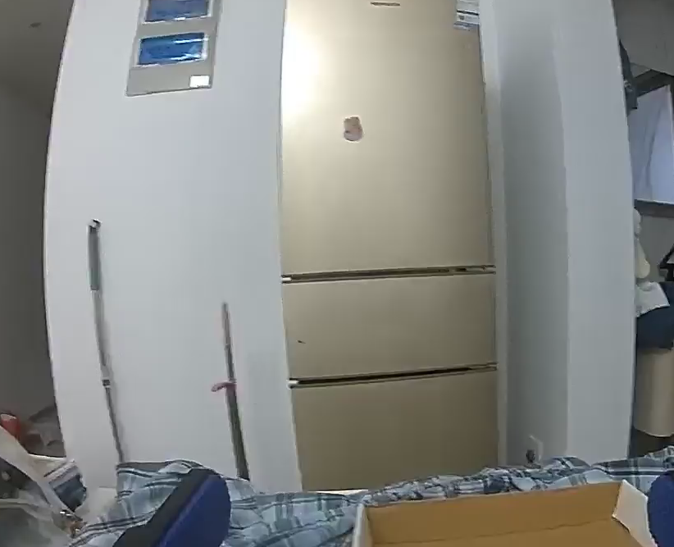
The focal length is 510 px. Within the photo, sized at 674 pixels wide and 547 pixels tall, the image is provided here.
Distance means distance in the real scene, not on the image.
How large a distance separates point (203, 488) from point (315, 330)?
110.3 cm

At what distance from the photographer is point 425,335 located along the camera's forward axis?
1.204 metres

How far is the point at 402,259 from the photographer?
3.944 ft

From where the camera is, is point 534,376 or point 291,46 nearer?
point 291,46

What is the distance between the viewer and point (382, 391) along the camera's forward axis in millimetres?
1192

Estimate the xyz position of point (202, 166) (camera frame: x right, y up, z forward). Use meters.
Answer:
(-0.473, 0.370, 1.674)

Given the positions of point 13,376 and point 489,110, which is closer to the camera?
point 489,110

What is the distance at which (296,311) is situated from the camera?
3.905 feet

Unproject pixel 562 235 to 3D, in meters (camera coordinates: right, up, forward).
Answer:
(0.640, 0.119, 1.346)

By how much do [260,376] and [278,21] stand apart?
1266 mm

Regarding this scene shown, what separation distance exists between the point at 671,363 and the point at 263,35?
1.782 meters

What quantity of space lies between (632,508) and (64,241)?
183.8 cm

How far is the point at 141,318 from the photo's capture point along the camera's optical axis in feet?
5.440

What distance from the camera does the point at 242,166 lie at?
1.681 metres

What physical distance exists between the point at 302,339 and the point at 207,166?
2.639ft

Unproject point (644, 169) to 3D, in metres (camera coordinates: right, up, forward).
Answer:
(1.319, 0.496, 1.884)

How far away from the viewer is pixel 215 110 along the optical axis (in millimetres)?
1678

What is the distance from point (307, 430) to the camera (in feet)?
3.887

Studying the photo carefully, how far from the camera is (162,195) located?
1.668 meters

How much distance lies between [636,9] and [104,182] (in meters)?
2.310

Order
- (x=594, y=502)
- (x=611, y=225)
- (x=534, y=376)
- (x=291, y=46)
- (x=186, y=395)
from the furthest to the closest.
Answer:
1. (x=186, y=395)
2. (x=534, y=376)
3. (x=611, y=225)
4. (x=291, y=46)
5. (x=594, y=502)

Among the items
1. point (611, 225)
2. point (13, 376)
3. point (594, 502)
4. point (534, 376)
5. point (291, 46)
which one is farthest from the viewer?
point (13, 376)

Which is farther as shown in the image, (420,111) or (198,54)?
(198,54)
